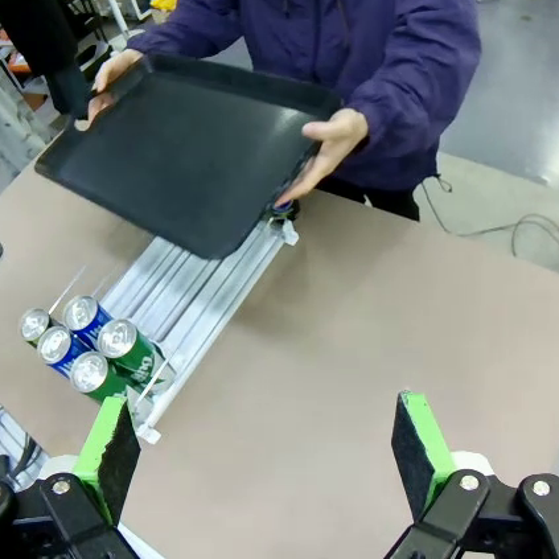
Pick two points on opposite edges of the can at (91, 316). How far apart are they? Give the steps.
Physical span ≈ 4.7 cm
Edges: (74, 334), (101, 307)
Span in the image = √((101 - 74)² + (334 - 307)²) = 38 px
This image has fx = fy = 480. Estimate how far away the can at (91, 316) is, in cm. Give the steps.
Distance = focal length · physical span / span in the image = 480 · 4.7 / 38 = 59.4 cm
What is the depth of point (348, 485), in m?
0.53
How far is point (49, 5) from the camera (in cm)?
195.7
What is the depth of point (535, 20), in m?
2.48
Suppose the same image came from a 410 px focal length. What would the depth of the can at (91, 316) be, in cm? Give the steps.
Distance = focal length · physical span / span in the image = 410 · 4.7 / 38 = 50.7 cm
